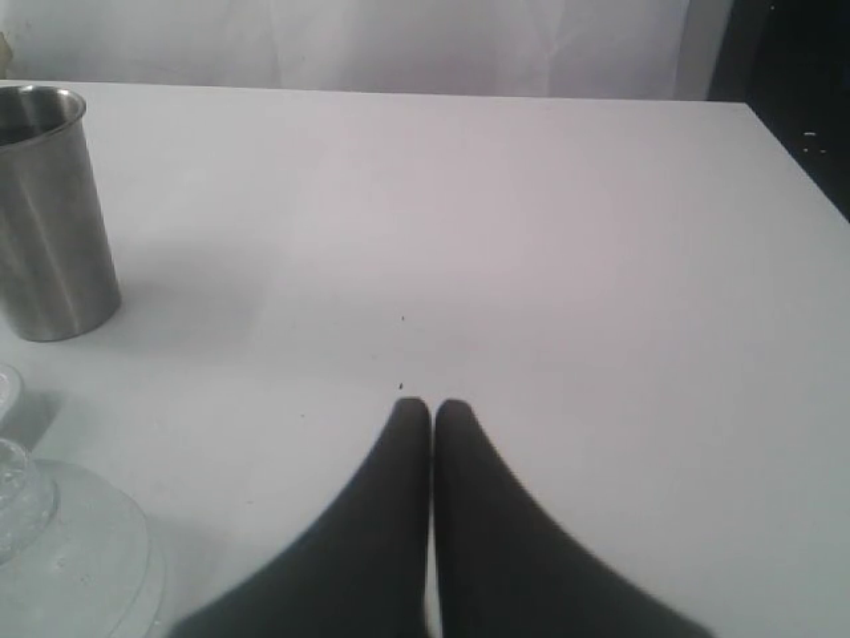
**Given the gripper's current pointing direction, how far ahead of the fingertips is the steel tumbler located at column 47, row 213?
A. 343 millimeters
B. 222 millimeters**
B

**In which direction and by how much should the end effector translate sideways to align with the steel tumbler located at column 47, row 213?
A. 186 millimeters left
B. 186 millimeters right**
A

